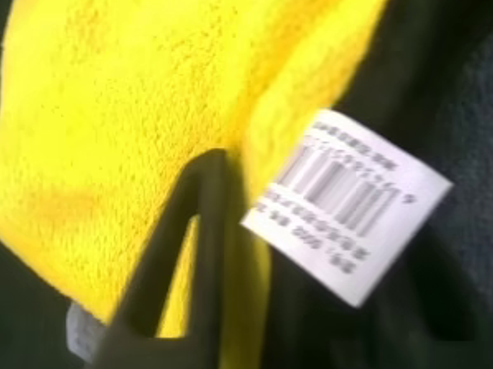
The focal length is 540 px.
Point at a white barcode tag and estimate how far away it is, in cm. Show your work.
Location: (350, 203)
Edges: (290, 161), (405, 247)
Span in the image = sqrt((405 - 290)**2 + (247 - 161)**2) = 144 px
Actual span ~ 2.2 cm
Depth = focal length * actual span / span in the image = 540 * 2.2 / 144 = 8.2 cm
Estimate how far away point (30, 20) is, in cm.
15.9
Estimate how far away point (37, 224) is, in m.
0.150
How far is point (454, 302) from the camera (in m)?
0.083
